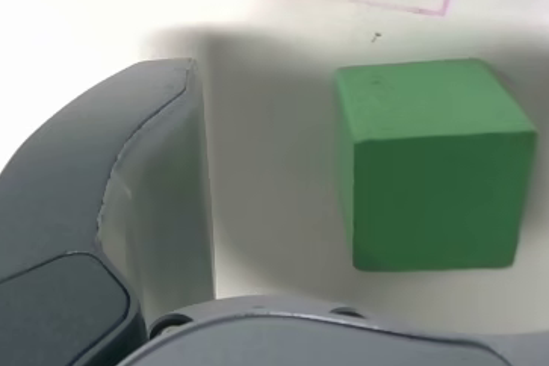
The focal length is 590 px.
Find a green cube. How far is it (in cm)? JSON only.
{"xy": [434, 141], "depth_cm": 13.1}
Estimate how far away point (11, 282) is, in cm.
7.3
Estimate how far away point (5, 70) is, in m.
0.179
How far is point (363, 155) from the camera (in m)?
0.133
